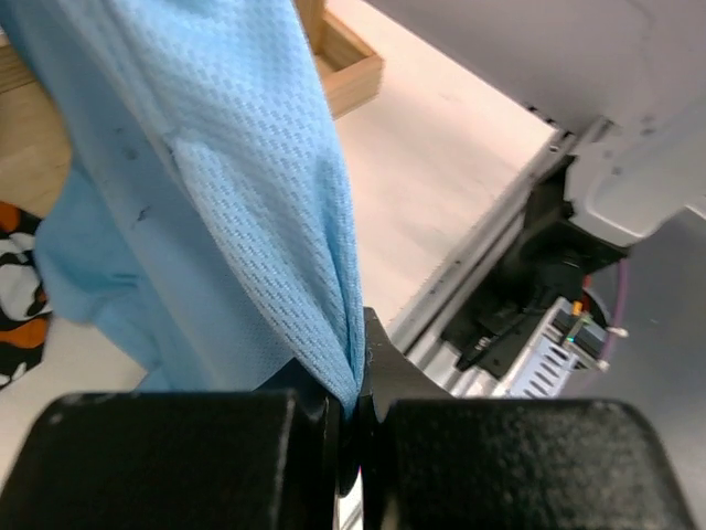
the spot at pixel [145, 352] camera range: 352 mm
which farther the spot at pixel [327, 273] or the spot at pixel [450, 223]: the spot at pixel [450, 223]
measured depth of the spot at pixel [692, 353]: 431 mm
